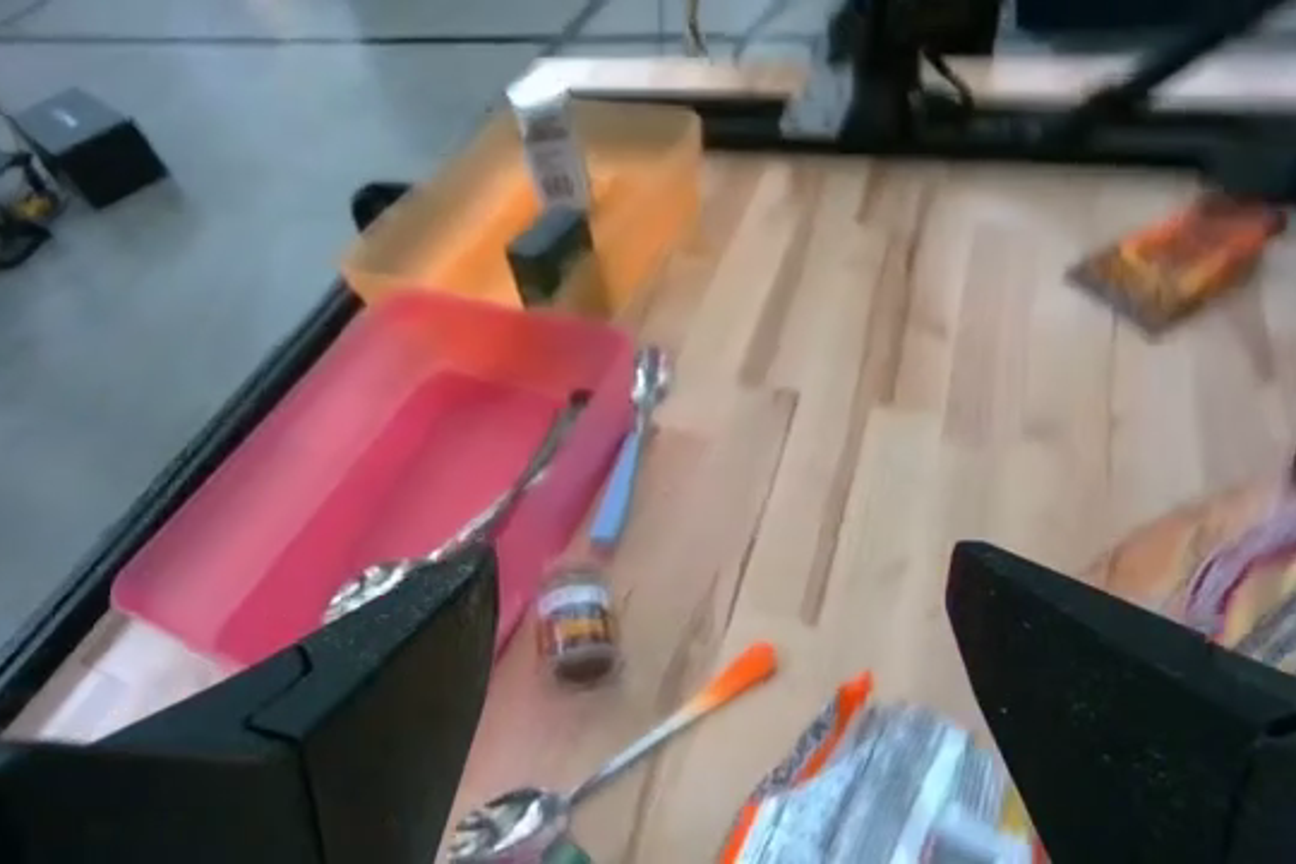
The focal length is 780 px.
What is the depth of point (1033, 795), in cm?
8.7
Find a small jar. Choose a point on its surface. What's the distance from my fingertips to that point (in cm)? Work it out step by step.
Where the fingertips would meet: pixel (726, 574), depth ≈ 11.0 cm
Small jar: pixel (577, 620), depth ≈ 36.6 cm
Ahead = object depth − fingertip depth = 36.6 − 11.0 = 25.6 cm
Right of the fingertips ≈ -4.7 cm
Down from the fingertips ≈ 6.6 cm
Distance = √(ahead² + right² + down²) = √(25.6² + (-4.7)² + 6.6²) = 26.9 cm
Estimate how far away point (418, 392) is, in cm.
54.8
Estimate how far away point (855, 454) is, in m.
0.46
